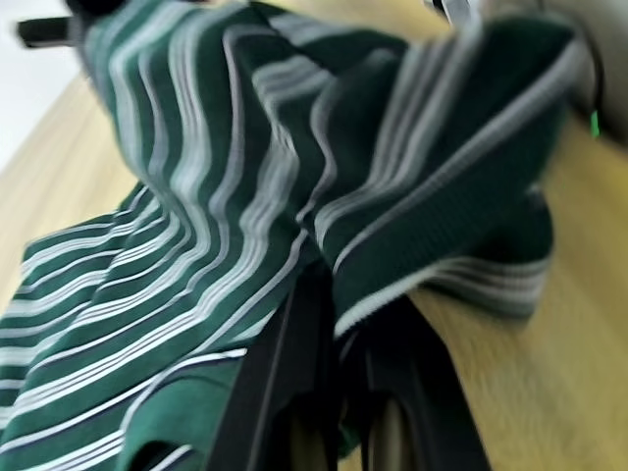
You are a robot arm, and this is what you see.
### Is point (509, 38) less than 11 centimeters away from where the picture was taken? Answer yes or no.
Yes.

